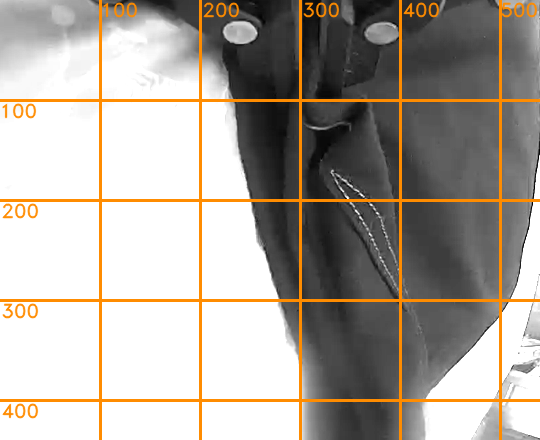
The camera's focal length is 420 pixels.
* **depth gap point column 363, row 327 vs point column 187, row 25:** 53 millimetres.
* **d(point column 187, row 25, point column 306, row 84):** 32 millimetres.
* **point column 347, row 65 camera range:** 94 millimetres.
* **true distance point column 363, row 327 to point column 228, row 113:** 83 millimetres.
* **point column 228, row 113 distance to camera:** 97 millimetres.
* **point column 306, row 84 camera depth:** 98 millimetres.
